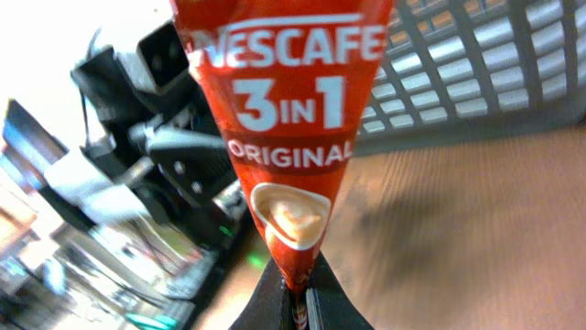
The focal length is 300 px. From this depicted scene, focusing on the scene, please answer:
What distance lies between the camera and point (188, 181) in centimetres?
22.0

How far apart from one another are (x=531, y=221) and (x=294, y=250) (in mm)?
242

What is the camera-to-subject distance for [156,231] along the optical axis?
0.386 meters

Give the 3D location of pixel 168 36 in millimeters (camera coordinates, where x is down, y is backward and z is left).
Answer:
(-96, -222, 92)

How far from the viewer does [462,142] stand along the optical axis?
1.056 feet

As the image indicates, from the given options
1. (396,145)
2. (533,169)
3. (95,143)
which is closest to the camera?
(533,169)

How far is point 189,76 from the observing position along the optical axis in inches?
9.64

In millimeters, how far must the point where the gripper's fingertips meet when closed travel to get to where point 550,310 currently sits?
187

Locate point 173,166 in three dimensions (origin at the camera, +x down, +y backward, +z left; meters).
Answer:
(0.002, -0.214, 0.084)

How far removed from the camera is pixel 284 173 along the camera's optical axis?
0.062 metres

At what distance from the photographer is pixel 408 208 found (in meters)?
0.305

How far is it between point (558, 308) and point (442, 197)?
4.94 inches

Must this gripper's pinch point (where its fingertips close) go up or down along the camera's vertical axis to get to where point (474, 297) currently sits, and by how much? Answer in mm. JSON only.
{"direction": "down", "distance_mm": 59}

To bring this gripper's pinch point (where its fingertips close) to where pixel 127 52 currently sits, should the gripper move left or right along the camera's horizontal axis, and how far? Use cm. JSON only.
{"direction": "left", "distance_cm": 11.5}

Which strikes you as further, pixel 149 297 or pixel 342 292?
pixel 149 297

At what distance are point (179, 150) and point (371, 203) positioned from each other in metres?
0.226

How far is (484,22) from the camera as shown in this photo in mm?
220

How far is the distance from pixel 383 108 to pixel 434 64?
7.4cm

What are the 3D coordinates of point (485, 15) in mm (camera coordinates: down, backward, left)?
(-109, -216, -144)

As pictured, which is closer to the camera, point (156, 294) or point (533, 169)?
point (533, 169)

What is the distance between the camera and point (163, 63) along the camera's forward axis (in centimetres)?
22.4

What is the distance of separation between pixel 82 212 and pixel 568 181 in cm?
57.5

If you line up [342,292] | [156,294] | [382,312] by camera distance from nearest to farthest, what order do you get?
[342,292], [382,312], [156,294]

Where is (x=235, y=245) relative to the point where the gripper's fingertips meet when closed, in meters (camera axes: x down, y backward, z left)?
(0.084, -0.337, 0.079)

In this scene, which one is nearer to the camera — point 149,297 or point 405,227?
point 405,227

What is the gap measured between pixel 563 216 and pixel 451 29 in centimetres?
16.2

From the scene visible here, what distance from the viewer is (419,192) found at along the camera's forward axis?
31.3cm
